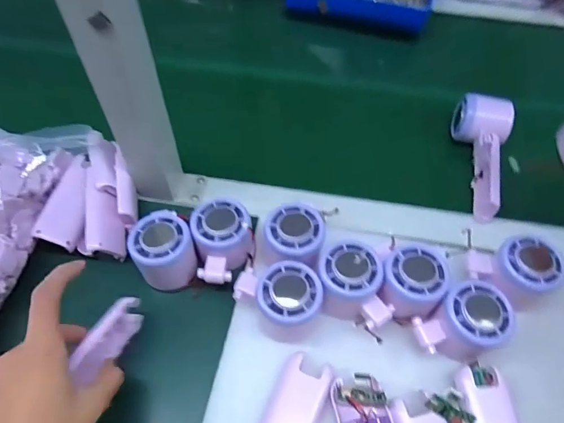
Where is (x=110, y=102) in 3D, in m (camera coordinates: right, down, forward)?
(-0.144, -0.092, 0.360)

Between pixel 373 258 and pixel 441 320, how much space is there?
0.251 feet

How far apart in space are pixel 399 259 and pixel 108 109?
28.2 cm

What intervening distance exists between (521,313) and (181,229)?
0.321m

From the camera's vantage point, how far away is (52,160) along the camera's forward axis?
1.435 ft

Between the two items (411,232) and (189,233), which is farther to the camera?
(411,232)

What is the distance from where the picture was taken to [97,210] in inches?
16.62

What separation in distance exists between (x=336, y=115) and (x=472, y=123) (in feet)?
0.697

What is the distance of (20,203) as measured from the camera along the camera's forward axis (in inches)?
16.04

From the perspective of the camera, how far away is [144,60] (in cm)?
35.0

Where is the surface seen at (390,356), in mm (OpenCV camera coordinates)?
(97, 129, 381)

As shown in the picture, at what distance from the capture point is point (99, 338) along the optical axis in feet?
1.086

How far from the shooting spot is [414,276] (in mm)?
364

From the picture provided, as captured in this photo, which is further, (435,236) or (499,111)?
(499,111)

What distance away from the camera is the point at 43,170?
1.405 feet

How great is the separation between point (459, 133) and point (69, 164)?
0.448 meters

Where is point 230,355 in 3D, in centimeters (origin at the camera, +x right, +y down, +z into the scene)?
(-4.4, 12.5, 37.2)

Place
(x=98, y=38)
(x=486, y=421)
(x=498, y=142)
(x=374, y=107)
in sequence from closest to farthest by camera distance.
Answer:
1. (x=98, y=38)
2. (x=486, y=421)
3. (x=498, y=142)
4. (x=374, y=107)

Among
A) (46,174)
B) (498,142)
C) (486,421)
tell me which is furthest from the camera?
(498,142)

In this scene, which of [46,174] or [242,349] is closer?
[242,349]

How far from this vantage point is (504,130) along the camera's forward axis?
1.612ft

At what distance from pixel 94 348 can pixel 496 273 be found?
34.6 centimetres

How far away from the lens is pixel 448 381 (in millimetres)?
366
